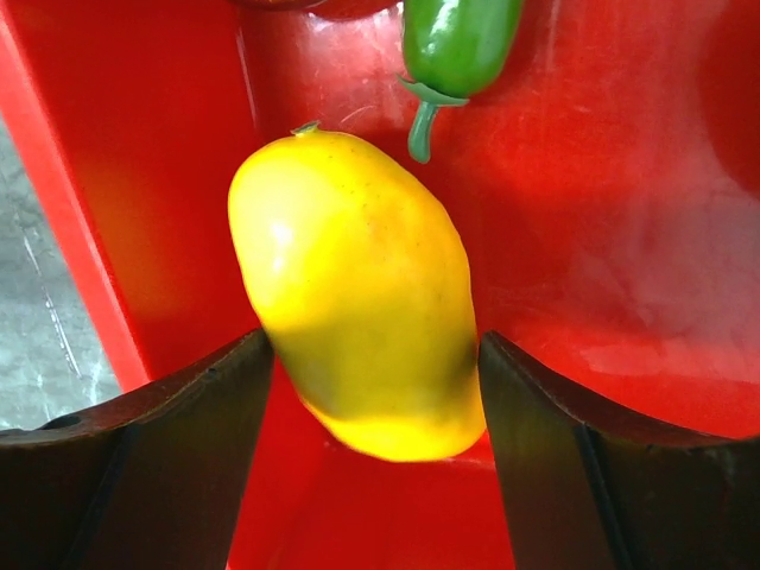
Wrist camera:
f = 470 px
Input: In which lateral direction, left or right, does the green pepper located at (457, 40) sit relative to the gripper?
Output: Right.
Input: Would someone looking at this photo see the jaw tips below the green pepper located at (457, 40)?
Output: Yes.
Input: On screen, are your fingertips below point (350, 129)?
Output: Yes.
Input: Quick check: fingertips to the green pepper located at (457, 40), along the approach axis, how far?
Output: 3.5 centimetres.
